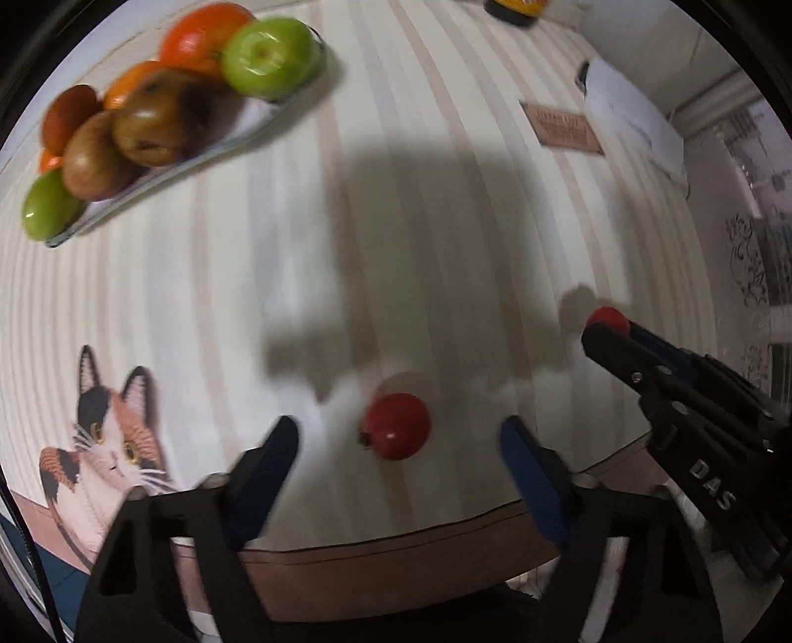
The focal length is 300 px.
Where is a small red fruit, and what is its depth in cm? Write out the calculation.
Pixel: (397, 425)
Edges: (378, 454), (415, 396)
Size in pixels = sqrt((415 - 378)^2 + (454 - 396)^2) = 69 px
Physical size: about 3.2 cm
Depth = focal length * physical size / size in pixels = 300 * 3.2 / 69 = 13.9 cm
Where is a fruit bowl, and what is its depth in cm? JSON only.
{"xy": [257, 114], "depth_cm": 13.7}
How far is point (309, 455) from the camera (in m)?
0.15
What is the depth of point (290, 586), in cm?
14.3
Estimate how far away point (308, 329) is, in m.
0.15
